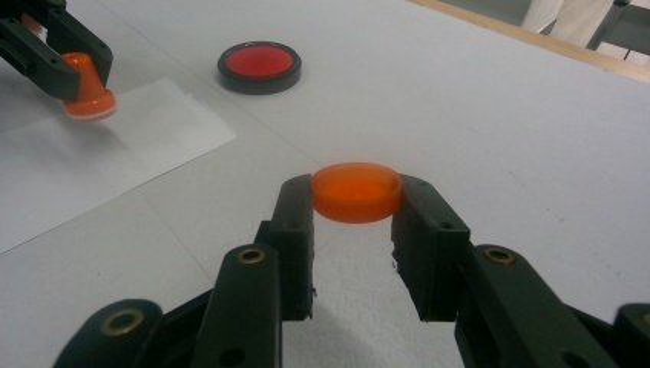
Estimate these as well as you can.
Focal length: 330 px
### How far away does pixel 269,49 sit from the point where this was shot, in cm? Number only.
29.0

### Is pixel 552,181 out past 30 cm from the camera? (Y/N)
N

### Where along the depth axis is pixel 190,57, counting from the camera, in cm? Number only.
29.9

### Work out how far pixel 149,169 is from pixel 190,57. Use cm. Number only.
14.4

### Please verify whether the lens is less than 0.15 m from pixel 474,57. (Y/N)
N

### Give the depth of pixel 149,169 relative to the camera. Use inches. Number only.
7.9

